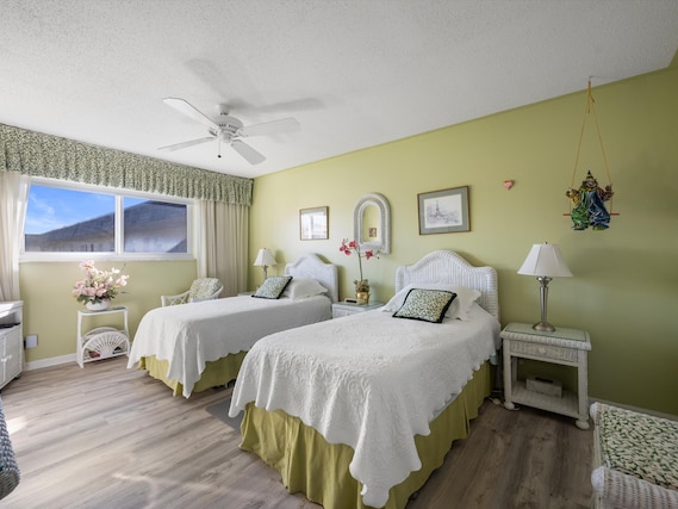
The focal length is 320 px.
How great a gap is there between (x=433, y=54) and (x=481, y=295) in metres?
2.00

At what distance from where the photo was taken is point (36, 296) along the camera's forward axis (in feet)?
11.2

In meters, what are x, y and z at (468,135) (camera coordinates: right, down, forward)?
(1.27, -1.17, 3.11)

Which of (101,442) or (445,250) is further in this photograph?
(445,250)

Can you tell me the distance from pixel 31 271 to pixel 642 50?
5670 mm

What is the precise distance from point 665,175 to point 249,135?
10.2 feet

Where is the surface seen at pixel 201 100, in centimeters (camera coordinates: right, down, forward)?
(-112, -125, 255)

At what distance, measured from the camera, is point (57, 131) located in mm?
3216

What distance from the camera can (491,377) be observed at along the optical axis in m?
2.80

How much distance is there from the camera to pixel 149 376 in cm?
324

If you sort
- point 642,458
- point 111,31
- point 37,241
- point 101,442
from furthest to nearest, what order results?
point 37,241
point 101,442
point 111,31
point 642,458

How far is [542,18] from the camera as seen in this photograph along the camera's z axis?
1761 millimetres

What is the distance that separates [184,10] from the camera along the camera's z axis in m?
1.64

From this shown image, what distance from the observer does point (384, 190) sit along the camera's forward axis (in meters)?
3.74

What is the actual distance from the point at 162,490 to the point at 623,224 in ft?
11.7

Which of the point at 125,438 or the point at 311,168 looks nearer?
the point at 125,438

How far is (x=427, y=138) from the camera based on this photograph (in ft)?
11.1

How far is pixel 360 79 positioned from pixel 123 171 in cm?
325

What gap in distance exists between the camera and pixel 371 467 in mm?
1355

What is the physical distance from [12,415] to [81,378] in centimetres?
74

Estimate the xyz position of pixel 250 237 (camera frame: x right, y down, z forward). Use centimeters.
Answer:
(-150, -29, 534)

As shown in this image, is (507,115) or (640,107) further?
(507,115)

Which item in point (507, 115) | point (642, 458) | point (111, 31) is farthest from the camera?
point (507, 115)
